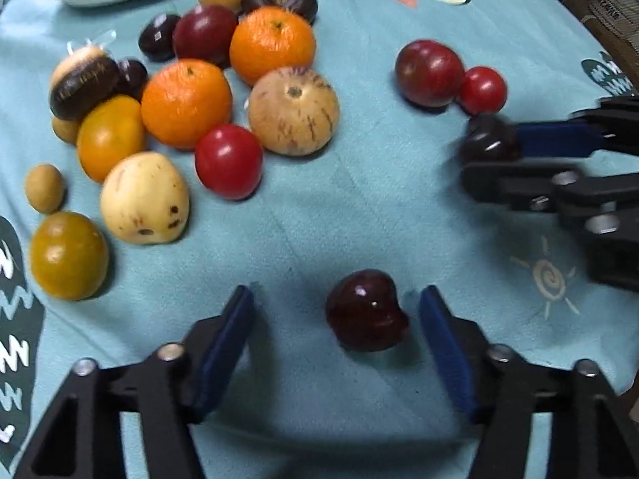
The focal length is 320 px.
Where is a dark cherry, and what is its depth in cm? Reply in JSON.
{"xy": [366, 319], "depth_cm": 10.8}
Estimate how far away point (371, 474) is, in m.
0.10
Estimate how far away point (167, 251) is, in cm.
12.3
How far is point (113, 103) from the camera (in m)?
0.12
